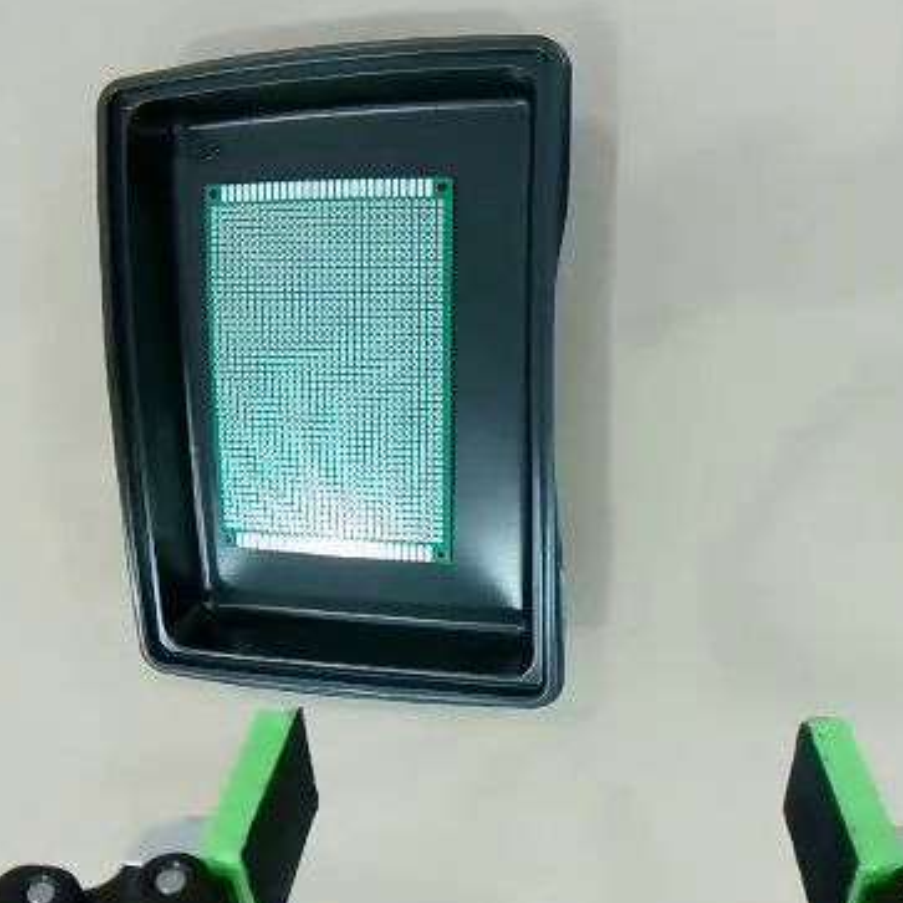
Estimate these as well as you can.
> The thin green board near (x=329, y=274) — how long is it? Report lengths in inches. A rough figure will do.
5in end to end.
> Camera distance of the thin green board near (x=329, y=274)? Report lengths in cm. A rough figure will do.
It's about 26cm away.
